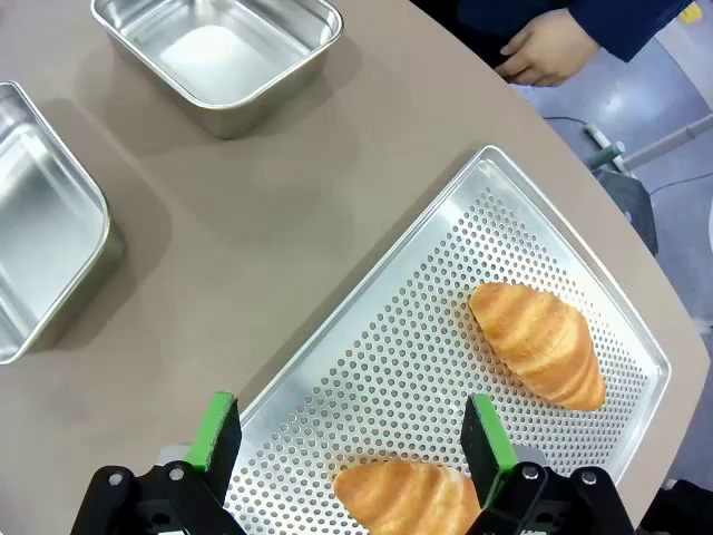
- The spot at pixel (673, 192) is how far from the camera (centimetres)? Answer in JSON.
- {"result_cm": 152}
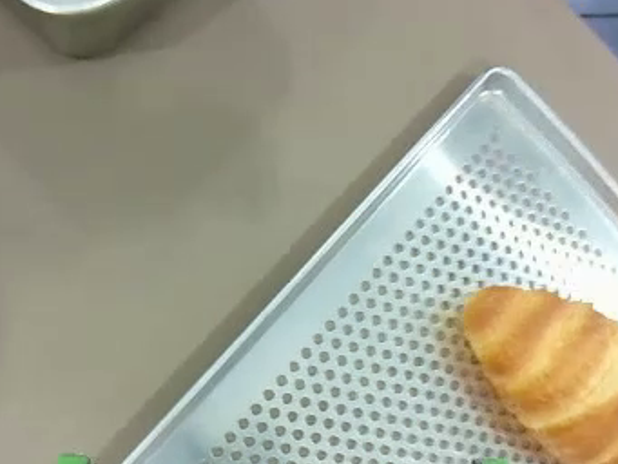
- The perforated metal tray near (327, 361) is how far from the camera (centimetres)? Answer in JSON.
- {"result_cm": 28}
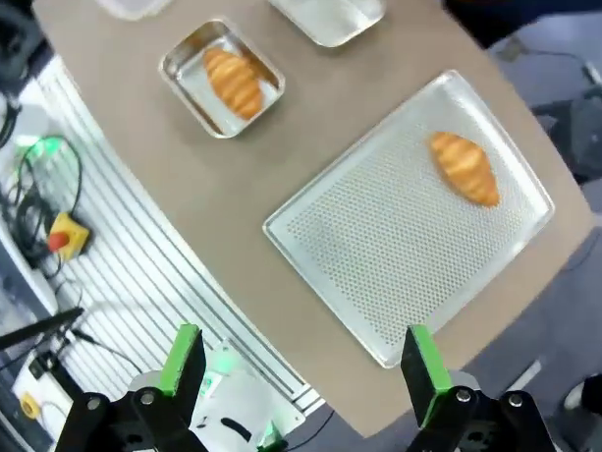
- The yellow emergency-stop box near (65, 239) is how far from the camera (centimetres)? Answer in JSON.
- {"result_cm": 62}
